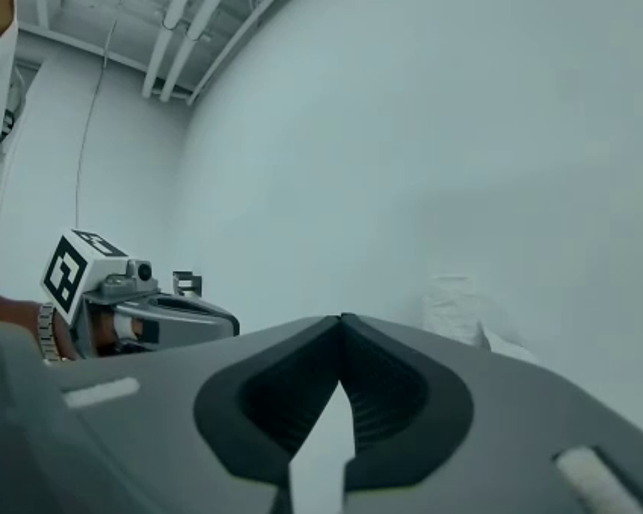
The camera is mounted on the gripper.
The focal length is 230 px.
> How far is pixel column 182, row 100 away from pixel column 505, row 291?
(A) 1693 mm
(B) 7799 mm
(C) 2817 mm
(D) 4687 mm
(C) 2817 mm
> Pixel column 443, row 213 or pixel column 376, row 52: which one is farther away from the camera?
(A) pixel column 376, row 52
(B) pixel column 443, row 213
(A) pixel column 376, row 52
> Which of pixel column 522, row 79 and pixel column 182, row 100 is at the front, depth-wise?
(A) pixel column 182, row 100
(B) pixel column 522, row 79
(B) pixel column 522, row 79
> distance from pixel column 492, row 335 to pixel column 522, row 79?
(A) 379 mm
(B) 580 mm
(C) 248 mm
(A) 379 mm
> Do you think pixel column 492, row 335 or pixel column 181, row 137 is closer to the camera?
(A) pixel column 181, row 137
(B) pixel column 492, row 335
(B) pixel column 492, row 335
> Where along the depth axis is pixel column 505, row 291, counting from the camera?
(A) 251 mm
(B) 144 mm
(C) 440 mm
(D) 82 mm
(A) 251 mm
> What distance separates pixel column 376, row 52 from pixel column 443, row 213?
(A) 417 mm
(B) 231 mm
(A) 417 mm
